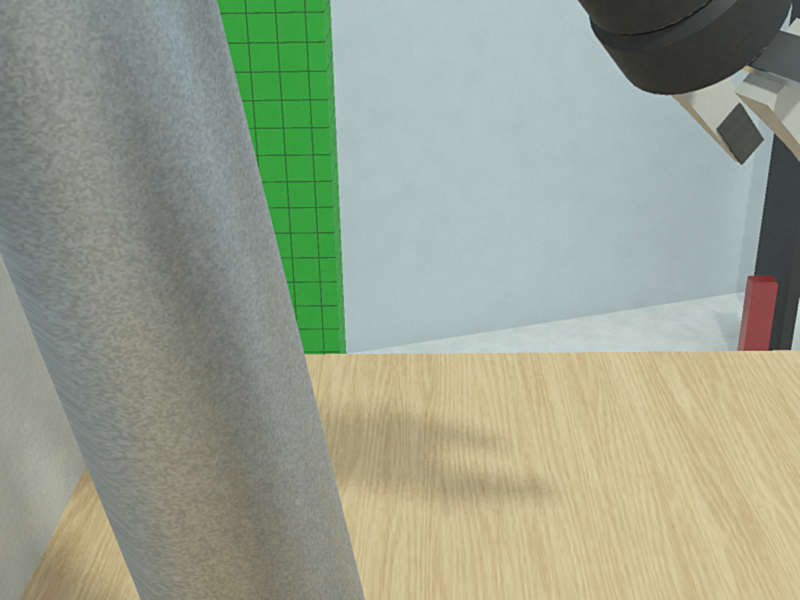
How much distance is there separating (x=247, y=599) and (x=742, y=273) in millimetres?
3093

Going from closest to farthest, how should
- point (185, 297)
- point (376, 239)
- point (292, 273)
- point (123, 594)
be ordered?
point (185, 297)
point (123, 594)
point (292, 273)
point (376, 239)

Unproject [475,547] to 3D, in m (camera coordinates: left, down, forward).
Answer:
(-0.059, 0.194, 0.821)

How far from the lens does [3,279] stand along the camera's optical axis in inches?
29.58

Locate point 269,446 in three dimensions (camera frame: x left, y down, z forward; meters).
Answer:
(0.042, 0.047, 0.335)

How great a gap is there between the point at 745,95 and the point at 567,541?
0.484 metres

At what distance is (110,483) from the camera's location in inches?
13.22

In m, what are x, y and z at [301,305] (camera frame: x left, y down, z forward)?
(0.181, 0.010, 1.922)

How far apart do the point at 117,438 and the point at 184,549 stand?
4.7 cm

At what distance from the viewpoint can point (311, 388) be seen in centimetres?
35.9

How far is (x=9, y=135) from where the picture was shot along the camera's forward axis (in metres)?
0.269

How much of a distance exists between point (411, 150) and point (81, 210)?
250.0 centimetres

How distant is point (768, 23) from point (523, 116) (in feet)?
7.956

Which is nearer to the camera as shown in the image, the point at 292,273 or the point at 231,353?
the point at 231,353

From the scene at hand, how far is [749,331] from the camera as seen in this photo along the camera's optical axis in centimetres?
275.2

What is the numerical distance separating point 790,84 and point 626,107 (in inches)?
100.48

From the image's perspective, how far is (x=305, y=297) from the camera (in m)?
1.915

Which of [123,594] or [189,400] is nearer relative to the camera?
[189,400]

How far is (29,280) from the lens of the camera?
29.7 centimetres

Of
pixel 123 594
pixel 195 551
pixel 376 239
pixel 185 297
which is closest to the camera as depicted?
pixel 185 297

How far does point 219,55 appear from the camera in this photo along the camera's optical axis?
11.48 inches

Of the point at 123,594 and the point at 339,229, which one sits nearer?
the point at 123,594

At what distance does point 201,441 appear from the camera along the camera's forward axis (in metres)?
0.320
